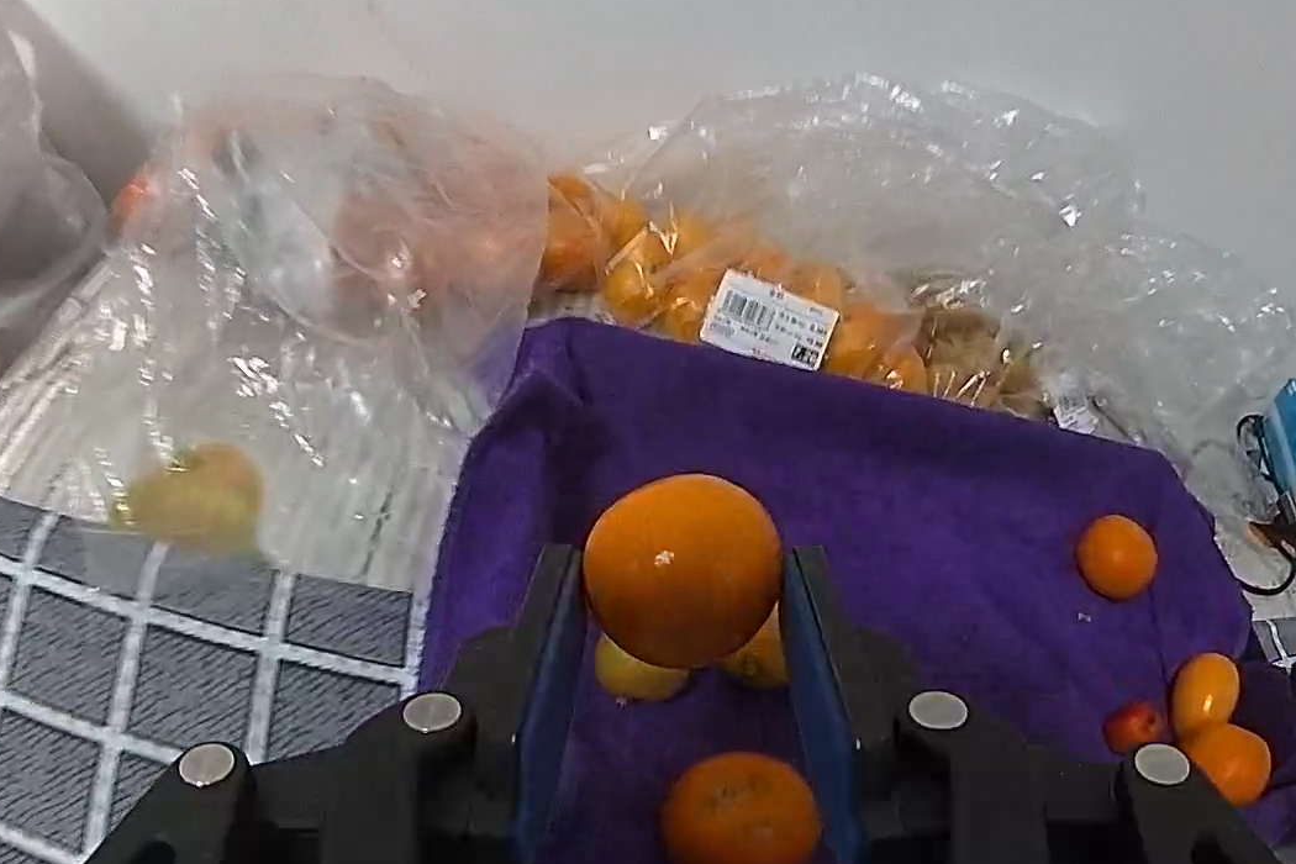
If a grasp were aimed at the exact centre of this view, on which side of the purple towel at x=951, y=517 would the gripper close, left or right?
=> Left
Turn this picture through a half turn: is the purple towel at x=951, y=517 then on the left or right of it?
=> Left
